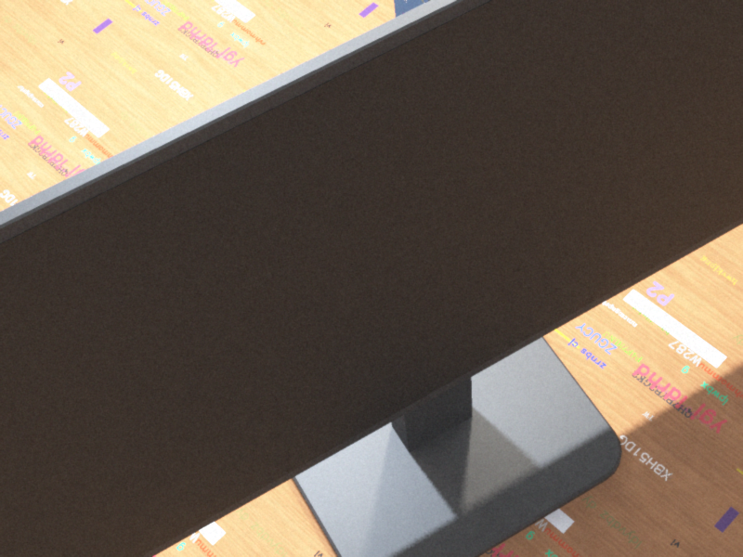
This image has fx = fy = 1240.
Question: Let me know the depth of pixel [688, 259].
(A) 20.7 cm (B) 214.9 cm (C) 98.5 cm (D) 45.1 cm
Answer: (C) 98.5 cm

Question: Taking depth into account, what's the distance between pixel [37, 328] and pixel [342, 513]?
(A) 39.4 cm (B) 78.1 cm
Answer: (A) 39.4 cm

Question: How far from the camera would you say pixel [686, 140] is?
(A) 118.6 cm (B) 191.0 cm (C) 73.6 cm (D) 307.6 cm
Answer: (C) 73.6 cm

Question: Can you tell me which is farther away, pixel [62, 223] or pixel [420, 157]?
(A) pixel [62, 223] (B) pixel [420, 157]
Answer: (B) pixel [420, 157]

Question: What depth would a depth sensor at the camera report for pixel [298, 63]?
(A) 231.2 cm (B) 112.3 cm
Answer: (B) 112.3 cm

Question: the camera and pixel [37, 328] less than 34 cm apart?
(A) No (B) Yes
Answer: (A) No

